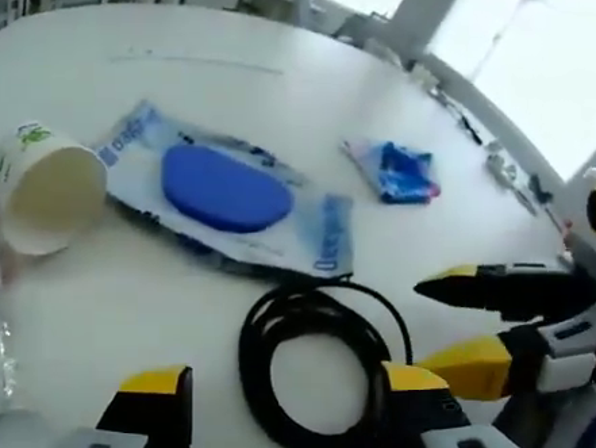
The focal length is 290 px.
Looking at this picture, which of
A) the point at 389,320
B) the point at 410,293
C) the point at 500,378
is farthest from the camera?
the point at 410,293

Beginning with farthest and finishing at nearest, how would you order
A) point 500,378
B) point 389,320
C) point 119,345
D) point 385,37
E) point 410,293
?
point 385,37, point 410,293, point 389,320, point 119,345, point 500,378

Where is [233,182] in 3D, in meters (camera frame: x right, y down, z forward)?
(-0.050, -0.033, 0.219)

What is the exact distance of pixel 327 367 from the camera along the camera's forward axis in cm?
16.4

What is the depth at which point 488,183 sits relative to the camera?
0.613 m

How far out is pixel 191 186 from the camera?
0.652 feet

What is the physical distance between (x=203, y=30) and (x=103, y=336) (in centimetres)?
65.0

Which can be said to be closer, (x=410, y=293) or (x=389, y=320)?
(x=389, y=320)

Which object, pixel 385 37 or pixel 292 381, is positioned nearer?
pixel 292 381

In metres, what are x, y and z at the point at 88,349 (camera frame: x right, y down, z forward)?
(-0.111, 0.065, 0.111)

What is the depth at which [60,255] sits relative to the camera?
0.134m

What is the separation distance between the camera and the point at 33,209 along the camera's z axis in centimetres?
10.6

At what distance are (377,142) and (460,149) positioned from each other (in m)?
0.405

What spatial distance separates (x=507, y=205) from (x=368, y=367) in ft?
2.193

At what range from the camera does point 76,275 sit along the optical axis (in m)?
0.132

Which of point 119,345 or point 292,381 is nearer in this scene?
point 119,345

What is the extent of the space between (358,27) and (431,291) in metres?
2.577

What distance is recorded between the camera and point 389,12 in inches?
93.98

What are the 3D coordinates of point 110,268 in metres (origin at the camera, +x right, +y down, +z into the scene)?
(-0.113, 0.025, 0.146)

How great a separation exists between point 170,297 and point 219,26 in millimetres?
699

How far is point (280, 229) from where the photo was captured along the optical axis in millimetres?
216

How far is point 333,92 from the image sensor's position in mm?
490

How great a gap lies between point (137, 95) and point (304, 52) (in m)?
0.519
